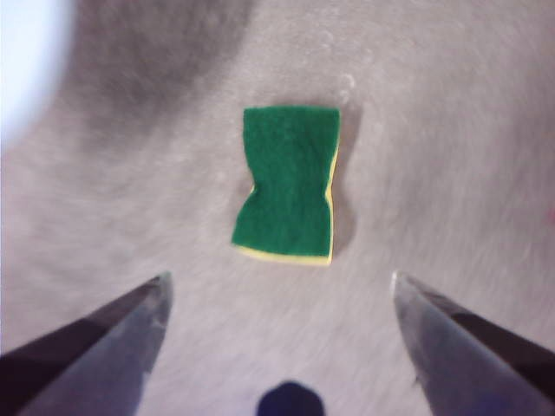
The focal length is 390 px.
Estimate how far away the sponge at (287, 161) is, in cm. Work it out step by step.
Real size: about 10.1 cm
Edges: (281, 258), (291, 105)
Apparent size = sqrt((291 - 281)^2 + (258 - 105)^2) = 153 px
Distance from the camera = focal length * real size / apparent size = 390 * 10.1 / 153 = 25.7 cm
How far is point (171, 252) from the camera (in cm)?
31.0
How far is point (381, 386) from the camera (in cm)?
26.0
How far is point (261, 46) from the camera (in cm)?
31.4
